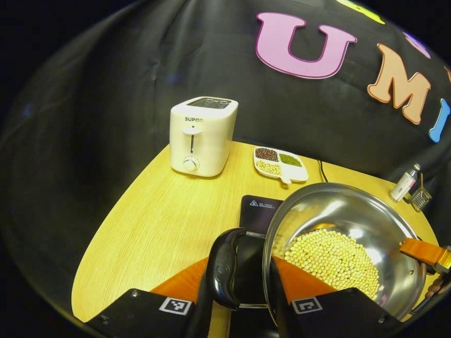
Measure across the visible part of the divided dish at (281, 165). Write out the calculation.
True size ≈ 17.2 cm
Opposite edges: (253, 154), (309, 176)
Size in pixels = √((309 - 253)² + (176 - 154)²) = 60 px
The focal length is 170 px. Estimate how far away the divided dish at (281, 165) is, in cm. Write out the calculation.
Distance = focal length × true size / size in pixels = 170 × 17.2 / 60 = 48.7 cm
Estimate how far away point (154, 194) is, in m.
0.275
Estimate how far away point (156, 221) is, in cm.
23.2
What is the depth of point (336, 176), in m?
0.502
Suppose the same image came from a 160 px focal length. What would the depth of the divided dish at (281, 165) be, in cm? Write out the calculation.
Distance = focal length × true size / size in pixels = 160 × 17.2 / 60 = 45.9 cm
